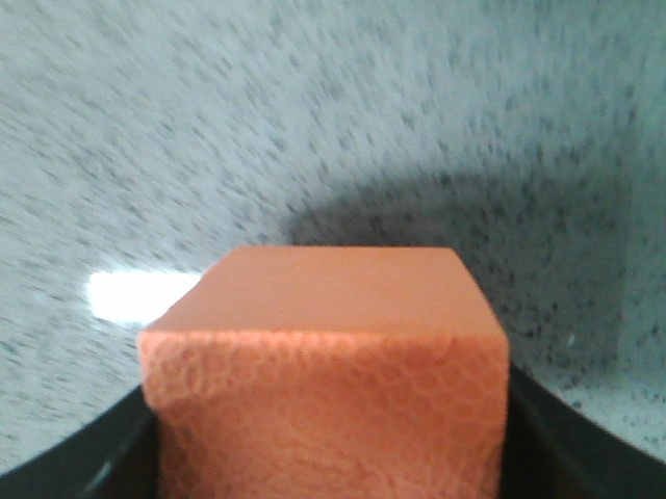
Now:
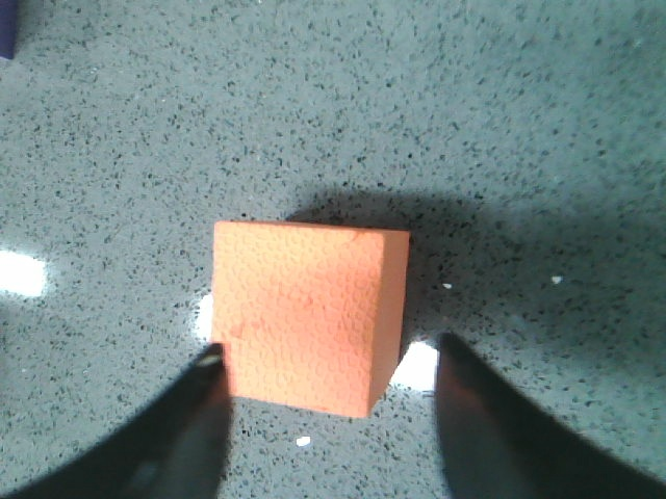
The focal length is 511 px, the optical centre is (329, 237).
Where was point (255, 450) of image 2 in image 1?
out of view
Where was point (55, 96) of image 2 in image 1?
out of view
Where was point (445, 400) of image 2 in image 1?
on the gripper
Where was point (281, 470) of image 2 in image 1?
out of view
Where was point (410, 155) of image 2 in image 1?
out of view
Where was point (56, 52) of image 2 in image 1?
out of view
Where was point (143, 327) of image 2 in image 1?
out of view
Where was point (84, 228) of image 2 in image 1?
out of view
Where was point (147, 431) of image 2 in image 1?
on the gripper
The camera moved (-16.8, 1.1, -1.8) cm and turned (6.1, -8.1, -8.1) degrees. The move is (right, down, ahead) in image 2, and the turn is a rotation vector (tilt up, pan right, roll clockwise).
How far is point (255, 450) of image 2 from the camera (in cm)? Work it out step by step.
In image 1: out of view, so can't triangulate
Depth ≈ 24.2 cm
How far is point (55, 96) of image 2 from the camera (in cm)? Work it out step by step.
In image 1: out of view, so can't triangulate
Depth ≈ 27.2 cm
